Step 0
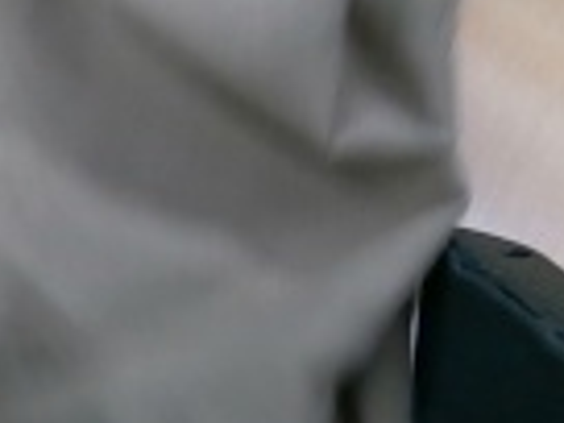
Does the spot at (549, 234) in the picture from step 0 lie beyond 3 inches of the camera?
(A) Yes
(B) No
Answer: A
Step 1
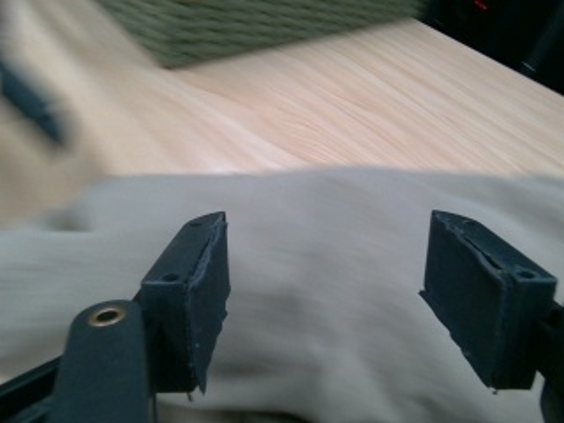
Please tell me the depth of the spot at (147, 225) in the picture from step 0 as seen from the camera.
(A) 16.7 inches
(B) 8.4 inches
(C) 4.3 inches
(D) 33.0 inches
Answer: C
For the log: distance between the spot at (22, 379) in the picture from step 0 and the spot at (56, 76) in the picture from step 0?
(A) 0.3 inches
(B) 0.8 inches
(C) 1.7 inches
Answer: C
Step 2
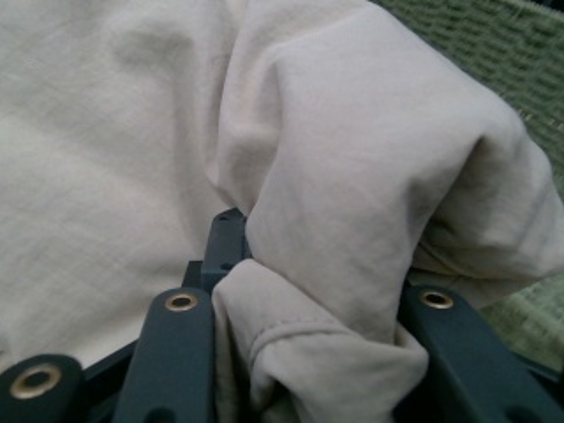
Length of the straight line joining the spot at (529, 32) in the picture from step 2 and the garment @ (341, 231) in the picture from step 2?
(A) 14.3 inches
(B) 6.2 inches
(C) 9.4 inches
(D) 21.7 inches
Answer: A
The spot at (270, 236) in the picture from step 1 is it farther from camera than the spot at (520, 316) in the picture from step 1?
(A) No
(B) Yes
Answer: B
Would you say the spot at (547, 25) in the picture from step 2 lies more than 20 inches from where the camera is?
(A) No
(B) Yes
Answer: A
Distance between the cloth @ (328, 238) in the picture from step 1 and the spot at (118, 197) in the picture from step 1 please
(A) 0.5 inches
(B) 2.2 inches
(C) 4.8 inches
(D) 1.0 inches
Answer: C
